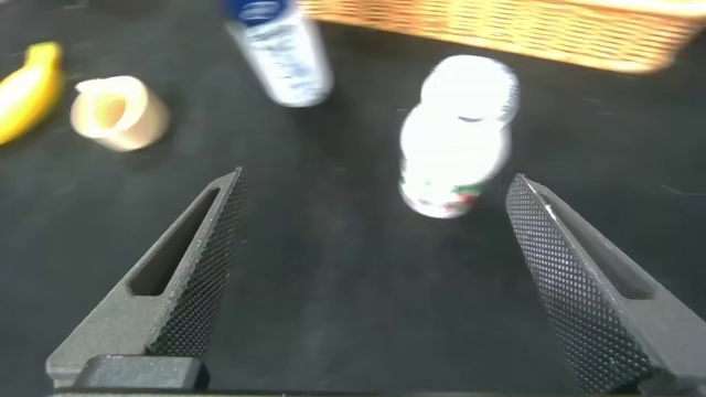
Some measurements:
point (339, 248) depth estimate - 28.0 centimetres
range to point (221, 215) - 10.5 centimetres
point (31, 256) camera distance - 31.9 centimetres
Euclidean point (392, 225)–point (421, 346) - 9.0 centimetres
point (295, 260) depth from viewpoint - 28.4 centimetres
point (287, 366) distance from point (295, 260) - 7.8 centimetres
